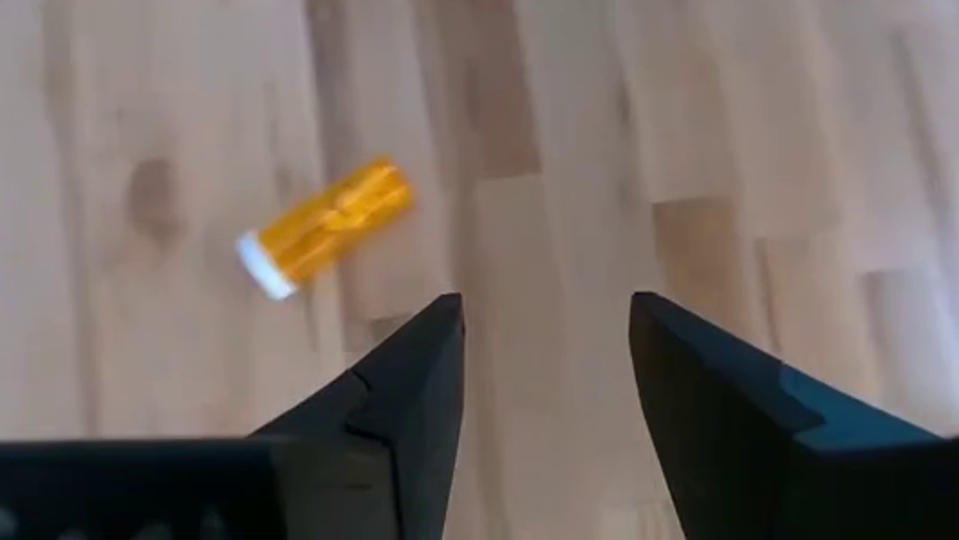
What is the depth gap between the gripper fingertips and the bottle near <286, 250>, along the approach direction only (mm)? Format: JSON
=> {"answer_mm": 95}
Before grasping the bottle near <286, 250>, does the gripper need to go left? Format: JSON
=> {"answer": true}
